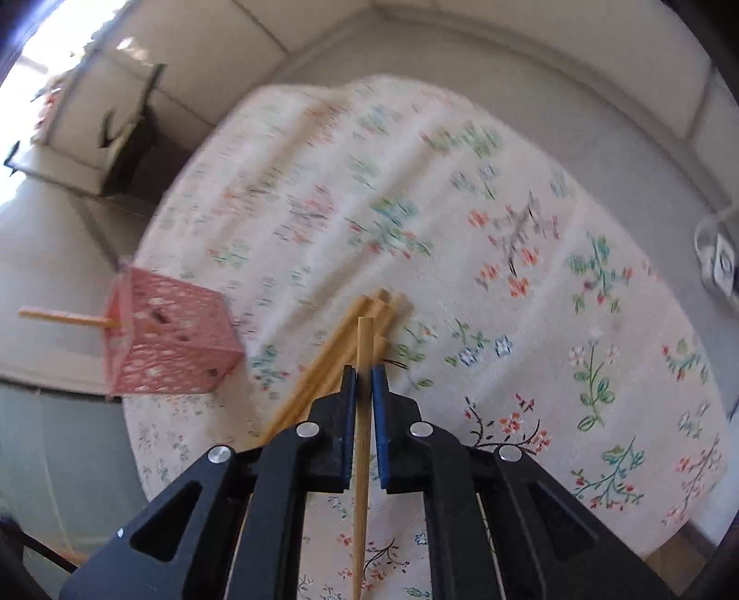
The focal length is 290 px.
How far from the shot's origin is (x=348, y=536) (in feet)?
0.45

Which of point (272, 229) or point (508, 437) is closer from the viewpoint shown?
point (508, 437)

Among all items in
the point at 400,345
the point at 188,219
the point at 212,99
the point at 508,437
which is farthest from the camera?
the point at 212,99

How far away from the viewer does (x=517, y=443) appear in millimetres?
114

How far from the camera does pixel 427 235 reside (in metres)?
0.16

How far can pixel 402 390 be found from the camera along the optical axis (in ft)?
0.48

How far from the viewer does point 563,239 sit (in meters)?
0.12

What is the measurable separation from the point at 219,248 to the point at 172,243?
0.12m

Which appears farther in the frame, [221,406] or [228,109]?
[228,109]

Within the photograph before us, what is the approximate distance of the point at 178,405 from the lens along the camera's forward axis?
0.24 m

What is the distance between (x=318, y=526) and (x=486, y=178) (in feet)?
0.81

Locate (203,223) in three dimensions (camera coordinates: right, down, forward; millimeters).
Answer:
(-175, -89, 265)

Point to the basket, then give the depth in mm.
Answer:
(166, 341), 138 mm

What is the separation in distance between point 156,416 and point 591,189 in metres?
0.47

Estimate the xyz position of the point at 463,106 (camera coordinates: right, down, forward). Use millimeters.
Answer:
(73, -145, 162)

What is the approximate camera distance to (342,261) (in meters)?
0.18

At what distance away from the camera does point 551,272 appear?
0.12m

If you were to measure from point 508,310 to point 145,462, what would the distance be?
46.8 centimetres

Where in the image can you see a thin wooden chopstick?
(363, 415)
